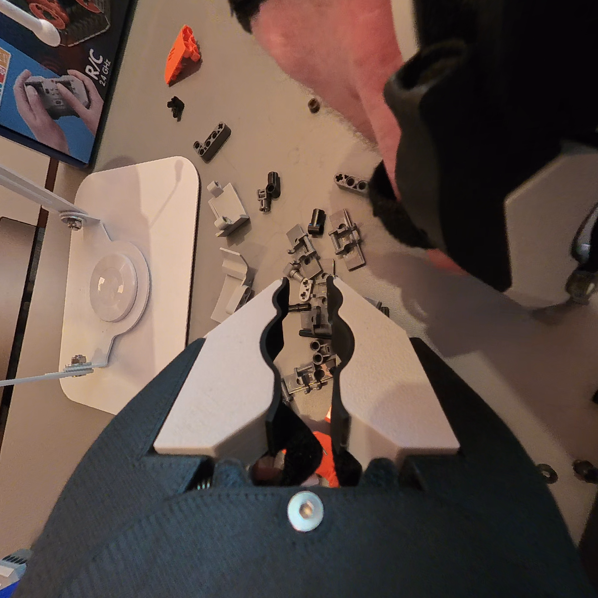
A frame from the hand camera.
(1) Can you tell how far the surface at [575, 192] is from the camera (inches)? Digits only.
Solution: 2.5
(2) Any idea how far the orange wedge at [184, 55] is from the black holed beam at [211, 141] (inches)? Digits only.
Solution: 3.1
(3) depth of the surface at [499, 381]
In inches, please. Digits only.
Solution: 5.6
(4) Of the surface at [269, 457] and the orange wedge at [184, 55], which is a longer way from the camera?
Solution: orange wedge at [184, 55]
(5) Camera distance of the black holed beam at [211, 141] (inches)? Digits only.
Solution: 9.1
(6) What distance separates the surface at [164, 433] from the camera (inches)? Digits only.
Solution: 2.6
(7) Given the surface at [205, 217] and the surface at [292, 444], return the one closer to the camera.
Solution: surface at [292, 444]
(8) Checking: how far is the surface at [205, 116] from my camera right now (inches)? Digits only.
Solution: 9.7
